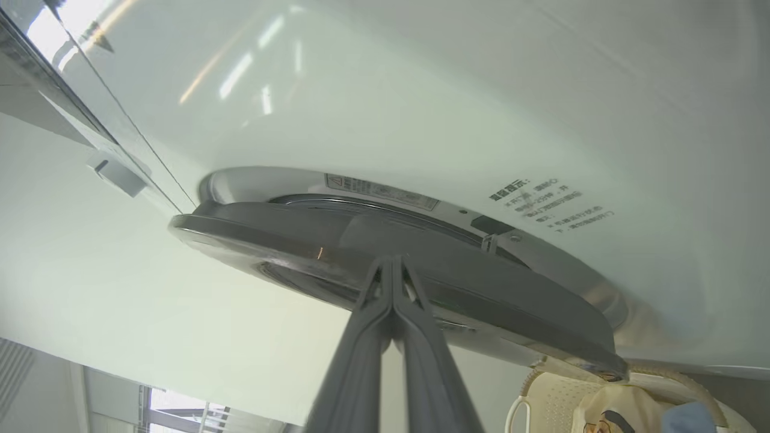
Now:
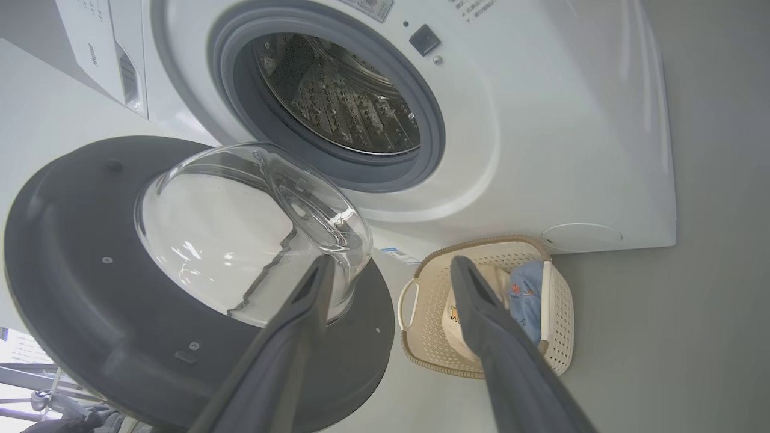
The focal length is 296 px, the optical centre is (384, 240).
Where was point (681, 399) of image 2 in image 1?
out of view
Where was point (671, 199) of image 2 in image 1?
out of view
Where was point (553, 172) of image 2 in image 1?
out of view
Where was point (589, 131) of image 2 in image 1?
out of view
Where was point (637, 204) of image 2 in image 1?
out of view
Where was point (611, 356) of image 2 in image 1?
out of view
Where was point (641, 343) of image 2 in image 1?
out of view
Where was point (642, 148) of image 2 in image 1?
out of view
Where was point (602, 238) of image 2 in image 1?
out of view
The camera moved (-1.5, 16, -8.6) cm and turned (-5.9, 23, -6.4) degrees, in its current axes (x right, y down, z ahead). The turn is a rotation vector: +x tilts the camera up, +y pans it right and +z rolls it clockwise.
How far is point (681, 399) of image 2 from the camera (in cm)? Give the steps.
In image 1: out of view, so can't triangulate
Estimated depth ≈ 34.8 cm
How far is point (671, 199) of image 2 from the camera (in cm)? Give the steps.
In image 1: out of view, so can't triangulate
Estimated depth ≈ 41.0 cm
